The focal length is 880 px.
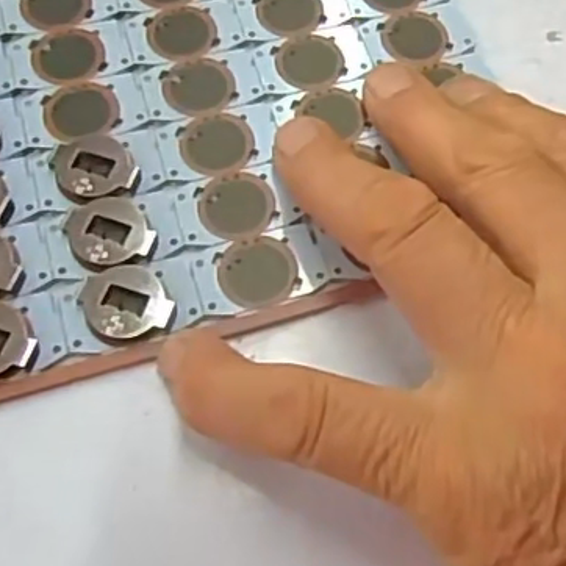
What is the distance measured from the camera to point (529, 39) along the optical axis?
237mm

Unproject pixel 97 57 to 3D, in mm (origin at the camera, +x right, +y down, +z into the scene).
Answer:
(-48, -60, 229)

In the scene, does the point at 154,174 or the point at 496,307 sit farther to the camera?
the point at 154,174

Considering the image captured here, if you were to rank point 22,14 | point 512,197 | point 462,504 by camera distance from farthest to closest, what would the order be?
point 22,14, point 512,197, point 462,504

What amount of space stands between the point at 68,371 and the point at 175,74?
81mm

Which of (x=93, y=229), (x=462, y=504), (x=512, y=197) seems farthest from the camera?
(x=93, y=229)

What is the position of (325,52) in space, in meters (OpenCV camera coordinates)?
(0.012, -0.062, 0.232)

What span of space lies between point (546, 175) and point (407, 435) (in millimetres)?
60

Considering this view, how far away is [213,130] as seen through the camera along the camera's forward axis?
221mm

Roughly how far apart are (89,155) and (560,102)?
0.403 ft

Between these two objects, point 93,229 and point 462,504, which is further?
point 93,229

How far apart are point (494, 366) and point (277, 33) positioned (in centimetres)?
12.1

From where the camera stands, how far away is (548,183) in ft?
0.565

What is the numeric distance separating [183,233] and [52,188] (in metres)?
0.034

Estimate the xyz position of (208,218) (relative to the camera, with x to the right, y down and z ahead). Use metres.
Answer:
(-0.018, -0.016, 0.212)

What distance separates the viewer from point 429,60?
0.756 ft

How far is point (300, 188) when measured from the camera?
0.639 feet

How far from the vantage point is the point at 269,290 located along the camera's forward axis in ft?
0.672

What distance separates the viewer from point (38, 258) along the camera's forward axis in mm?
206

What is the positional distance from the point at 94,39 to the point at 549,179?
12.6 centimetres

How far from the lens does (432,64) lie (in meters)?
0.230

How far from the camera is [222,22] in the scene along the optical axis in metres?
0.235
